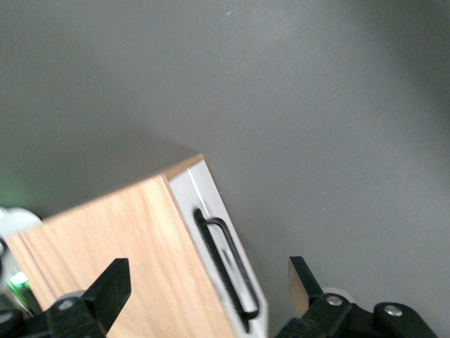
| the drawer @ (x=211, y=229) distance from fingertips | 10 inches. |
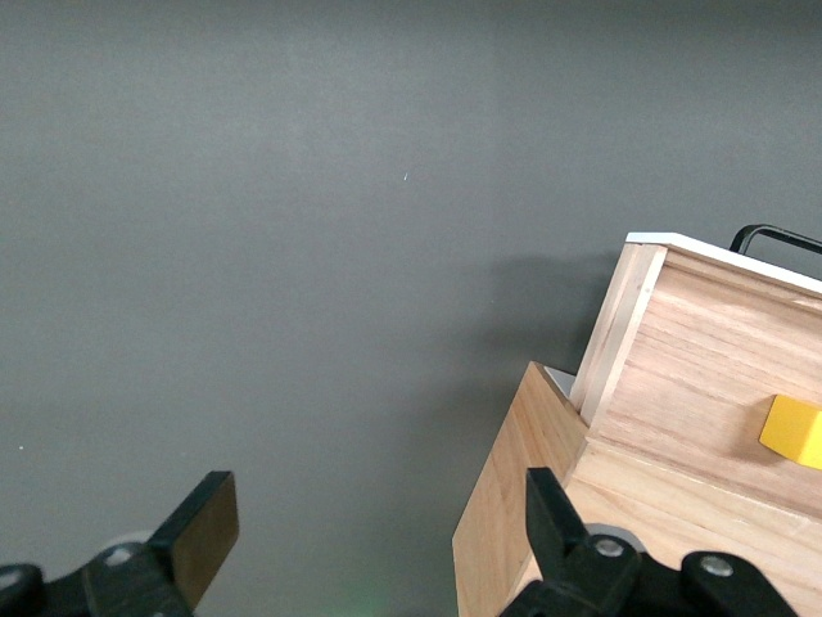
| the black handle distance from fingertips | 16 inches. |
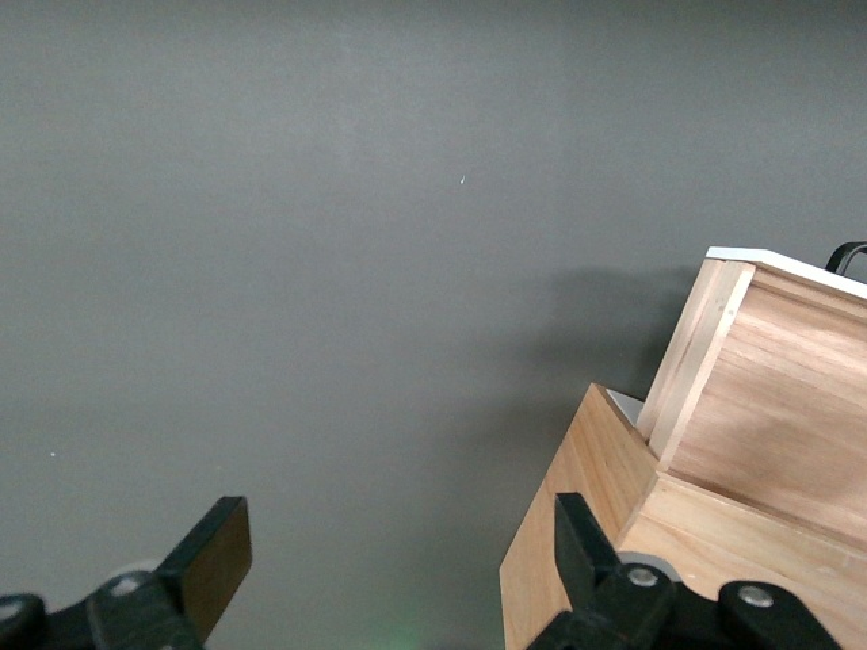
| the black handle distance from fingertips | 15 inches. |
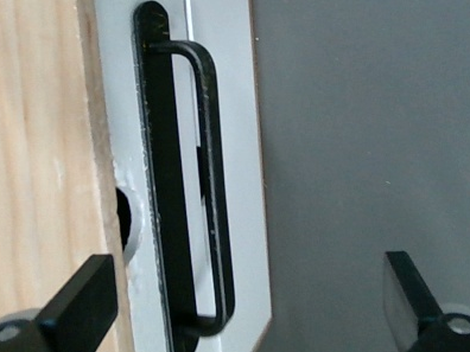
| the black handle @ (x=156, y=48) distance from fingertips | 5 inches. |
